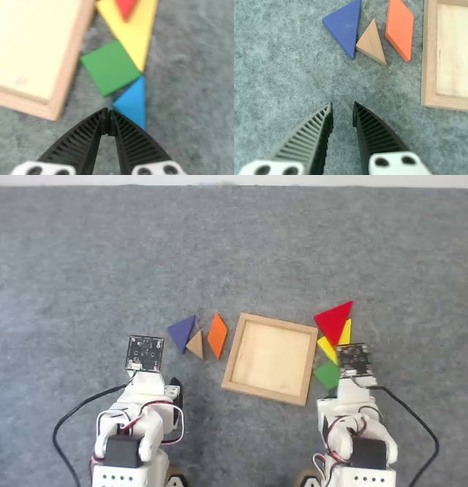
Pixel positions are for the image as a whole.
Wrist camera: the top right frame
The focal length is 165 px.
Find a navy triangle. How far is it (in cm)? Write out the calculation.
Location: (344, 25)
Endpoints: (324, 26), (357, 30)
Size in the image = √((357 − 324)² + (30 − 26)²) = 33 px
Actual size ≈ 3.2 cm
Distance = focal length × actual size / size in the image = 165 × 3.2 / 33 = 16.0 cm
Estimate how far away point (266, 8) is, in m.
0.170
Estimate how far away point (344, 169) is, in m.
0.139
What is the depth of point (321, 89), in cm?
15.4
